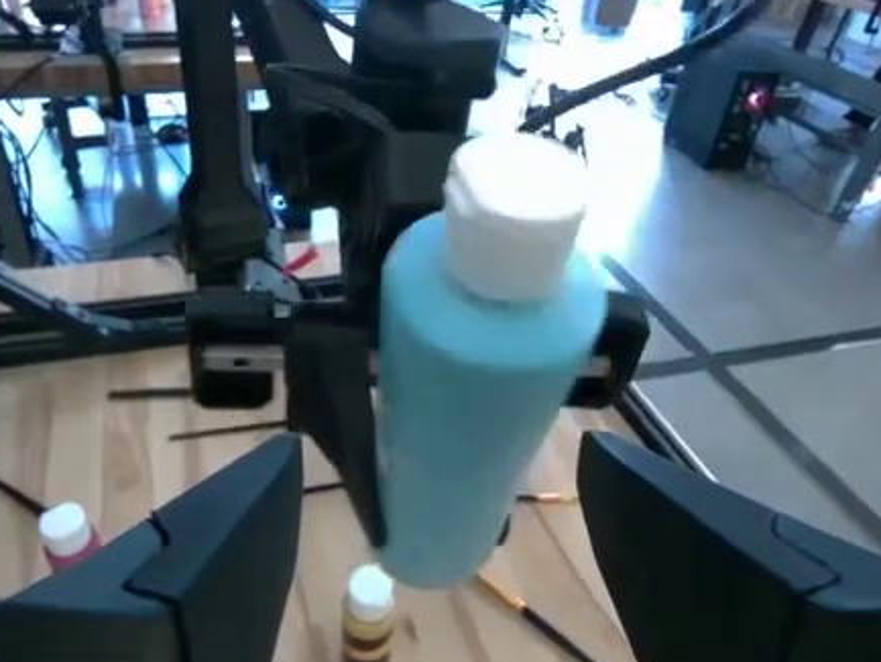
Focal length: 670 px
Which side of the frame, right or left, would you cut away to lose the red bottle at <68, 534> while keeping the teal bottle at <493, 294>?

left

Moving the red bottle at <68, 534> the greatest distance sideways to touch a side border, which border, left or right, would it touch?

right

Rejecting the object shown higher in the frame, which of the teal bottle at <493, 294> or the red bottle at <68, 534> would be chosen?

the red bottle

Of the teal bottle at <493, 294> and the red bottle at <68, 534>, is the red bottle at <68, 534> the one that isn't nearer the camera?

yes

